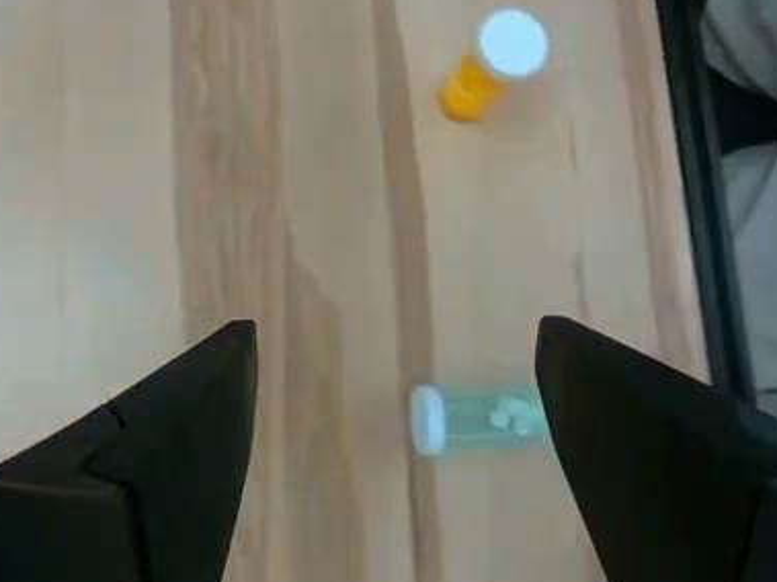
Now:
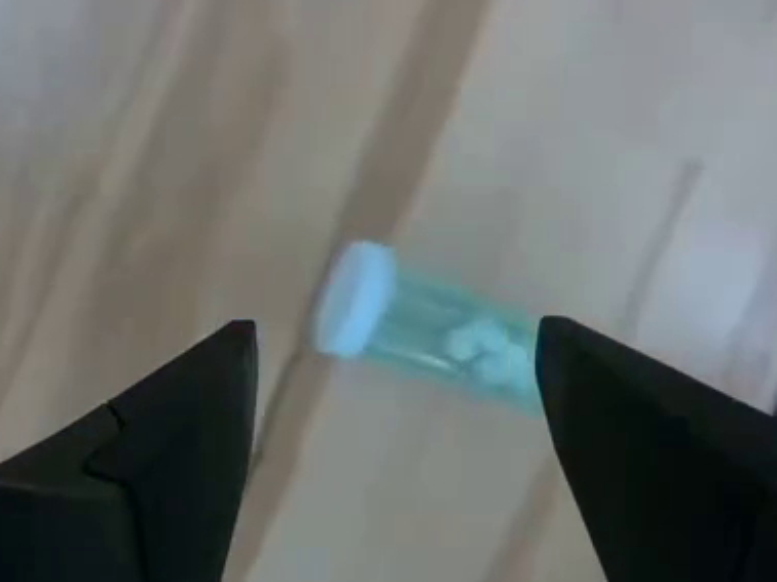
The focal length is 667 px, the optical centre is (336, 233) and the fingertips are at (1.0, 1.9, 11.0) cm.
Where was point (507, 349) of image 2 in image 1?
[526, 409]
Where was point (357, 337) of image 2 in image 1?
[438, 438]
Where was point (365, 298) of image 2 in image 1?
[433, 415]
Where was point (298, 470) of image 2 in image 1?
[442, 535]
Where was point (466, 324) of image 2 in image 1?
[496, 407]
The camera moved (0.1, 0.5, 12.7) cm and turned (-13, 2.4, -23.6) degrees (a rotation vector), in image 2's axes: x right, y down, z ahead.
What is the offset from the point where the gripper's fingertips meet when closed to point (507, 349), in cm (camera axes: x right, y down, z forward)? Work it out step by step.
In image 1: (526, 409)
Lens distortion: small
Without the rotation = (526, 409) rotated by (13, -2.4, 23.6) degrees = (438, 309)
Disparity in x = 438 - 507 = -69 px
Pixels from centre = 438 - 336 = 102 px
Depth = (focal length × move right - pixels from centre × move ahead) / disparity = (667 × 0.1 - 102 × 12.7) / (-69) = (66.7 - 1295.4) / (-69) = -1228.7 / (-69) = 17.8 cm
Right of the camera = (x - centre x) × depth / focal length = (507 - 336) × 17.8 / 667 = 4.6 cm
Down from the camera = (y - centre y) × depth / focal length = (349 - 233) × 17.8 / 667 = 3.1 cm
From the fingertips = (right, down, depth) - fingertips = (4.6, 3.1, 17.8) - (1.0, 1.9, 11.0) = (3.6, 1.2, 6.8) cm
If I closed now, would that point be between the fingertips? no
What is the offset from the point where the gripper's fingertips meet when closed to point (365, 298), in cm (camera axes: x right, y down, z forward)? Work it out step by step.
In image 1: (433, 415)
Lens distortion: small
Without the rotation = (433, 415) rotated by (13, -2.4, 23.6) degrees = (355, 280)
Disparity in y = 280 - 298 = -18 px
Pixels from centre = 280 - 233 = 47 px
Depth = (focal length × move down - pixels from centre × move ahead) / disparity = (667 × 0.5 - 47 × 12.7) / (-18) = (333.5 - 596.9) / (-18) = -263.4 / (-18) = 14.6 cm
Right of the camera = (x - centre x) × depth / focal length = (365 - 336) × 14.6 / 667 = 0.6 cm
Down from the camera = (y - centre y) × depth / focal length = (298 - 233) × 14.6 / 667 = 1.4 cm
From the fingertips = (right, down, depth) - fingertips = (0.6, 1.4, 14.6) - (1.0, 1.9, 11.0) = (-0.4, -0.5, 3.6) cm
If I closed now, would that point be between the fingertips? no
